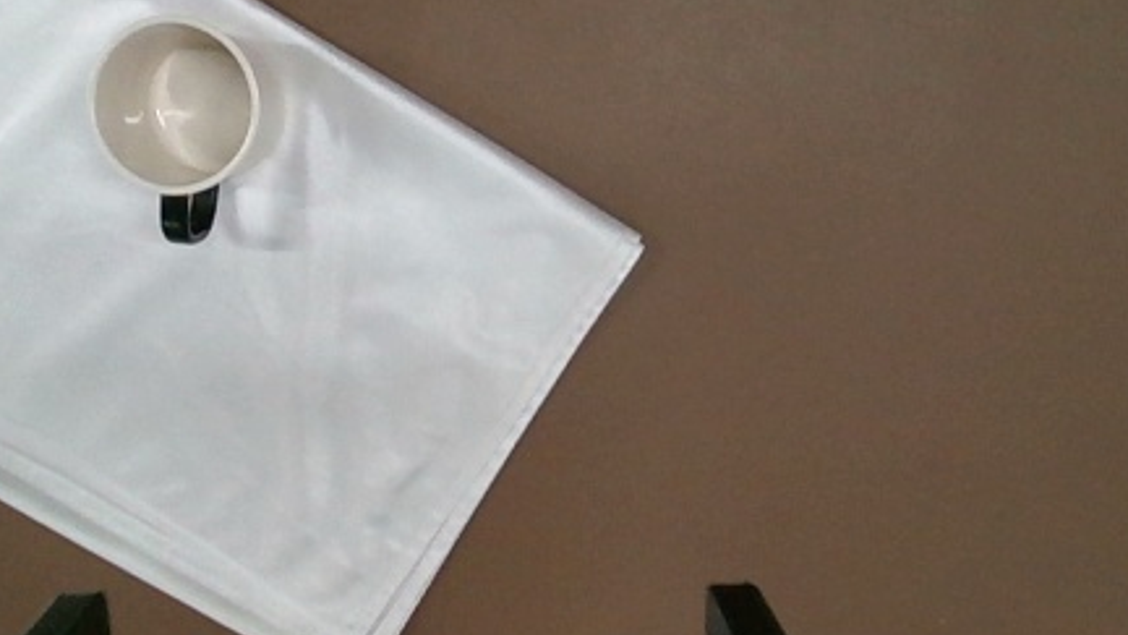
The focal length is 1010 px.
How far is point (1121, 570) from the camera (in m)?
0.637
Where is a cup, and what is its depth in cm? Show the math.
Pixel: (173, 97)
Edge pixels: (139, 180), (213, 33)
Size in the image = √((213 − 139)² + (180 − 33)²) = 165 px
Physical size ≈ 10.3 cm
Distance from the camera = focal length × physical size ÷ size in the image = 1010 × 10.3 ÷ 165 = 63.0 cm
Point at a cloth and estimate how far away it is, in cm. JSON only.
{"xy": [267, 414], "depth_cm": 64.6}
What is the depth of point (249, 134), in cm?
59.2
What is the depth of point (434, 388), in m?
0.640
